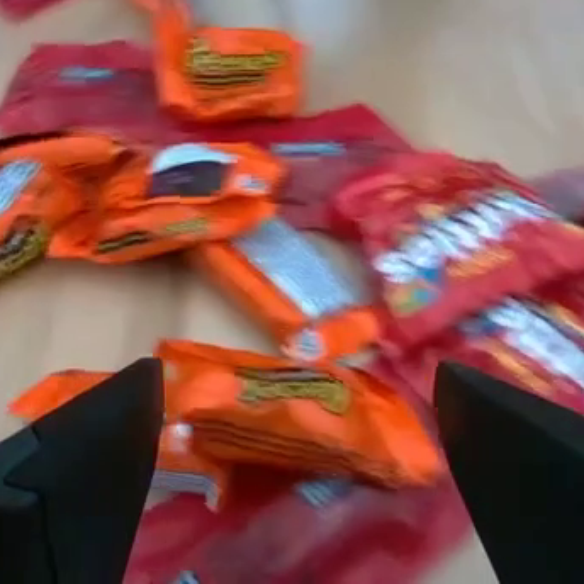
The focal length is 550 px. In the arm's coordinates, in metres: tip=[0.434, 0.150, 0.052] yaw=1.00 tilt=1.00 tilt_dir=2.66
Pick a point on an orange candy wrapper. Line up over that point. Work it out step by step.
Orange candy wrapper: at (313, 420)
Spot straight below the gripper: (311, 434)
Error right in the picture ≈ 0.001 m
Error up in the picture ≈ 0.003 m
Picture right, in the arm's axes = (cos(yaw), sin(yaw)) = (cos(1.00), sin(1.00)) = (0.540, 0.841)
Picture up, in the arm's axes = (-sin(yaw), cos(yaw)) = (-0.841, 0.540)
Move = error right × picture right + error up × picture up = 0.001 × (0.540, 0.841) + 0.003 × (-0.841, 0.540) = (-0.002, 0.002) m
New position = tip + move = (0.434, 0.150) + (-0.002, 0.002) = (0.432, 0.152) m
Length of the move = √((-0.002)² + 0.002²) = 0.003 m
Already lined up (within 0.02 m)? 0.003 < 0.02, so yes
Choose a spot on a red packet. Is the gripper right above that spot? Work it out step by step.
Red packet: at (469, 245)
Spot straight below the gripper: (311, 434)
Error right in the picture ≈ 0.049 m
Error up in the picture ≈ 0.054 m
Picture right, in the arm's axes = (cos(yaw), sin(yaw)) = (cos(1.00), sin(1.00)) = (0.540, 0.841)
Picture up, in the arm's axes = (-sin(yaw), cos(yaw)) = (-0.841, 0.540)
Move = error right × picture right + error up × picture up = 0.049 × (0.540, 0.841) + 0.054 × (-0.841, 0.540) = (-0.019, 0.070) m
New position = tip + move = (0.434, 0.150) + (-0.019, 0.070) = (0.415, 0.220) m
Length of the move = √((-0.019)² + 0.070²) = 0.073 m
Lined up (within 0.02 m)? 0.073 ≥ 0.02, so no
